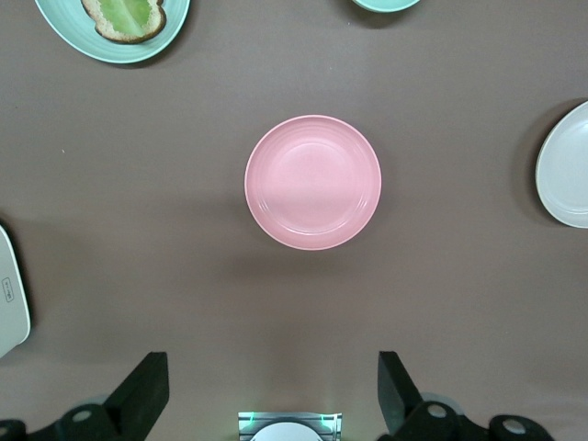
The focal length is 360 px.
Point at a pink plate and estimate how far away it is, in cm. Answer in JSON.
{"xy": [313, 178], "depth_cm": 53.8}
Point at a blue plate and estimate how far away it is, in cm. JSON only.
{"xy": [66, 16], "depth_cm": 45.9}
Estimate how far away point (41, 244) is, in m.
0.56
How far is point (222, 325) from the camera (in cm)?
60.6
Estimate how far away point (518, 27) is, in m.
0.48
